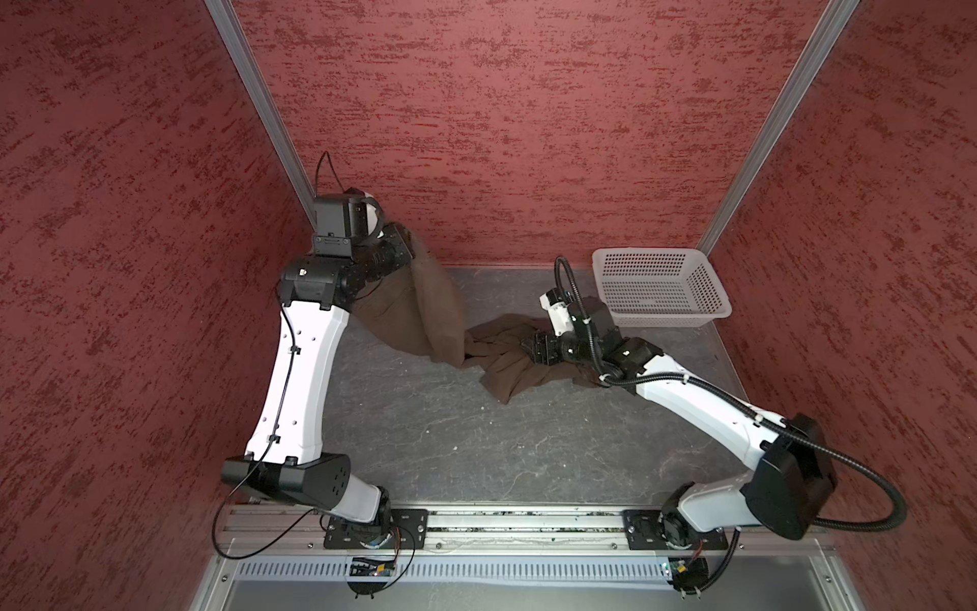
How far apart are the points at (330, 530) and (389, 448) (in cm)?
18.7
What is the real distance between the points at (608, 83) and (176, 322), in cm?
97.8
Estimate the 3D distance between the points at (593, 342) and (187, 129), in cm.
81.7
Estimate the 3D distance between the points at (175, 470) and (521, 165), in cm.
95.8
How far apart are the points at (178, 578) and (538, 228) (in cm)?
110.3
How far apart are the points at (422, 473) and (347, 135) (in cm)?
83.3
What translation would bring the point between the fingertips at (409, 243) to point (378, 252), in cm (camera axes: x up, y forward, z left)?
-3.7, -14.3, 1.3
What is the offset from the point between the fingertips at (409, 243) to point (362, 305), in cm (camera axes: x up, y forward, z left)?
-11.9, 9.9, 12.8
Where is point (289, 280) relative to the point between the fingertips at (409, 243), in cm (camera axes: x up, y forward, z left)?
-8.7, -26.1, 8.1
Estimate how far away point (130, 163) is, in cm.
55.7
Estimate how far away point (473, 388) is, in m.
0.960
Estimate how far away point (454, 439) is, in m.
0.879
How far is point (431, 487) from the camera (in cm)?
81.2
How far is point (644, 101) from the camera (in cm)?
85.3
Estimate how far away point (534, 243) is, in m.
1.191
